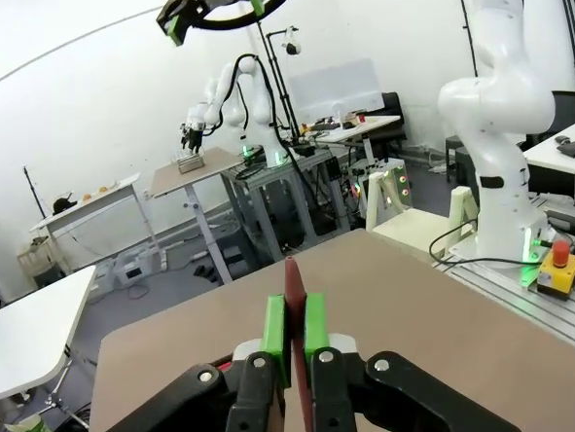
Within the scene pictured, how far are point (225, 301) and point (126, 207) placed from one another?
362.1 cm

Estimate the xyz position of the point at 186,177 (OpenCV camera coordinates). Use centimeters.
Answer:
(-64.4, -24.5, 218.0)

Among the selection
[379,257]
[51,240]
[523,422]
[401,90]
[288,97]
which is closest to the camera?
[523,422]

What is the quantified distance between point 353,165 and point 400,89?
171.9cm

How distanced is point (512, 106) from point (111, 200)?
304.7 cm

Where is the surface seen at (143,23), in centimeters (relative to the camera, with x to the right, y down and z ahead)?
(-162.6, -216.2, 334.1)

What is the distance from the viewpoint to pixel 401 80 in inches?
142.46

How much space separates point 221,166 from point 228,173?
16.46 inches

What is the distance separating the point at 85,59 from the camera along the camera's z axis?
3205mm

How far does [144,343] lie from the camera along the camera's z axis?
22.53 inches

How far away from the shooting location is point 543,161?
0.88 meters

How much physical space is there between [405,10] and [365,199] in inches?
83.25

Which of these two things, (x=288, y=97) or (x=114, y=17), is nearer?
(x=288, y=97)

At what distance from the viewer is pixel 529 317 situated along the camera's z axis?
51.9 cm

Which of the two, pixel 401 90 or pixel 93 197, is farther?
pixel 401 90

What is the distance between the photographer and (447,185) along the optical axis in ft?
10.54

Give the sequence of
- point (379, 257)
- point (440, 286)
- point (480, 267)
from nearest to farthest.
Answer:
point (440, 286) < point (379, 257) < point (480, 267)

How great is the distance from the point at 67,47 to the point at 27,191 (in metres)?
1.69

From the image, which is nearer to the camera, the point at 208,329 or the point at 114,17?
the point at 208,329

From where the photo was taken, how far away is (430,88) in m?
3.25

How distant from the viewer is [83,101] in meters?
3.33

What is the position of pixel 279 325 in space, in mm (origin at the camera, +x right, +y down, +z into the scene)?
(-3, 42, 131)

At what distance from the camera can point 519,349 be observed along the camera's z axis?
1.094 feet
